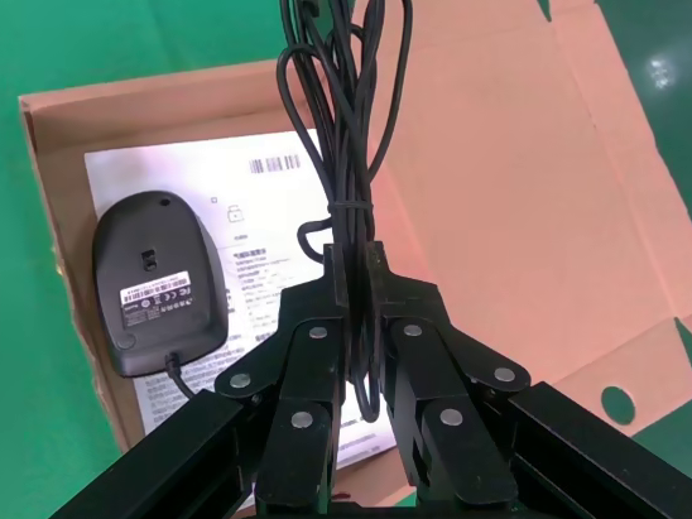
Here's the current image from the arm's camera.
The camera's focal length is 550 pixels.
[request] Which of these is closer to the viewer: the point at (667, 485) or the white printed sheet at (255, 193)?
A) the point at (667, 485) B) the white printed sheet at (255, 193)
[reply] A
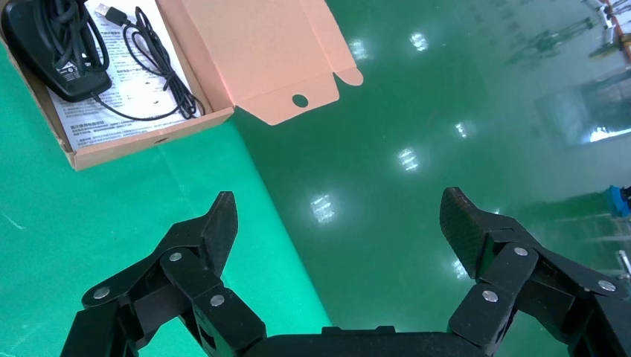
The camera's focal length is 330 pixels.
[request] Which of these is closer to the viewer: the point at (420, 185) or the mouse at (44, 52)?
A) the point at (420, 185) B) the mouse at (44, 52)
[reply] B
